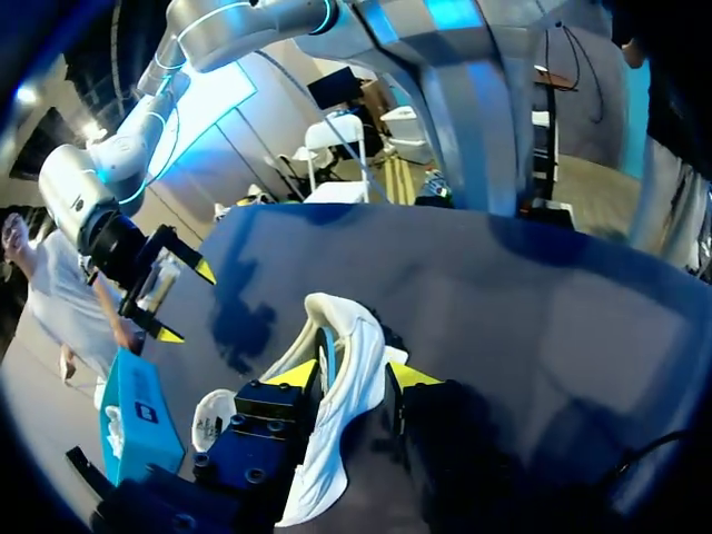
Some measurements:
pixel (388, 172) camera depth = 198.3 centimeters
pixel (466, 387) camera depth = 20.2 centimeters
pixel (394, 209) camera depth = 41.1 centimeters
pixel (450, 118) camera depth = 44.2 centimeters
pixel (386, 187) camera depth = 185.6 centimeters
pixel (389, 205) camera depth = 42.4 centimeters
